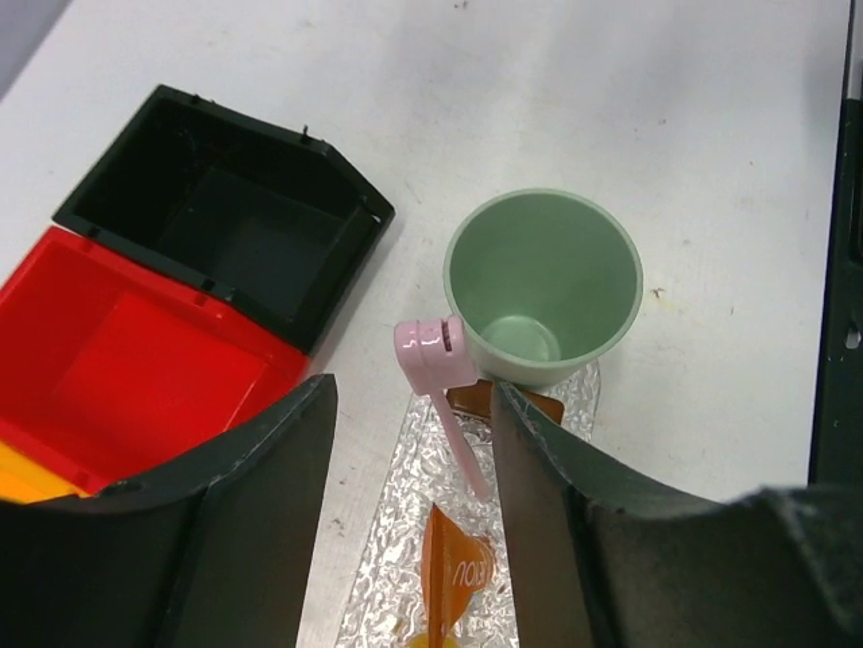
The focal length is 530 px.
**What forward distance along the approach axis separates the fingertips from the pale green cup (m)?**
0.139 m

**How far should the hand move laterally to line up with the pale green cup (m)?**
right 0.067 m

